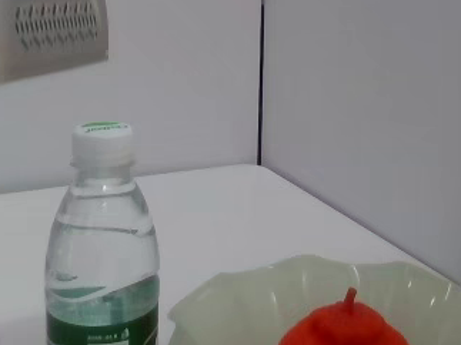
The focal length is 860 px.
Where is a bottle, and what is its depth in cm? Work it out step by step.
Position in the image: (102, 253)
Edge pixels: (46, 258), (157, 258)
Apparent span = 157 − 46 = 111 px
Actual span ≈ 5.7 cm
Depth = focal length × actual span / apparent span = 860 × 5.7 / 111 = 44.2 cm
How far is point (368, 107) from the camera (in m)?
0.79
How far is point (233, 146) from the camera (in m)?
0.98
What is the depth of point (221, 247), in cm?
75.0
